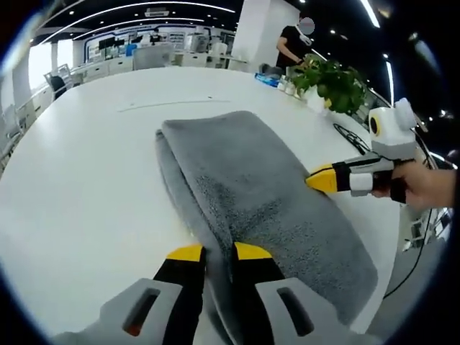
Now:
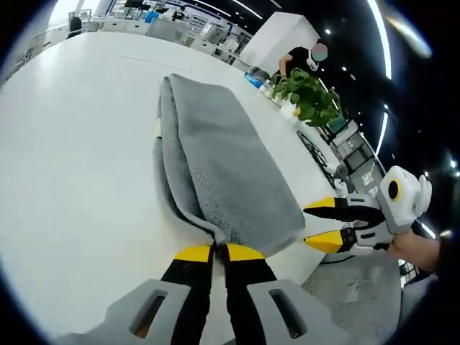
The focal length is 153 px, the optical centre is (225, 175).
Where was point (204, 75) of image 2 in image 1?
[225, 99]
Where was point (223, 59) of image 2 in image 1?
[217, 64]
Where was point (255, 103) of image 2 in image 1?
[289, 111]
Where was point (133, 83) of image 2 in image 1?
[149, 158]
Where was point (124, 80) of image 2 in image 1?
[135, 156]
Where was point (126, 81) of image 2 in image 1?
[138, 159]
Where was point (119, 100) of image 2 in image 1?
[146, 207]
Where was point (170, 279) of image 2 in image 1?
on the gripper
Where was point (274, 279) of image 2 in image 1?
on the gripper
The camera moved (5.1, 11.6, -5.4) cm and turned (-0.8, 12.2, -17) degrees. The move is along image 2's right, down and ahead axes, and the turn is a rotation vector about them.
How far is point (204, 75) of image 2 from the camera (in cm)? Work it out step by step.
Same point in image 1: (225, 99)
Lens distortion: too large to triangulate
Estimated depth ≈ 42.2 cm
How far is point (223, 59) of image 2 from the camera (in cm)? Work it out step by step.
Same point in image 1: (217, 64)
Lens distortion: too large to triangulate
Estimated depth ≈ 334.4 cm
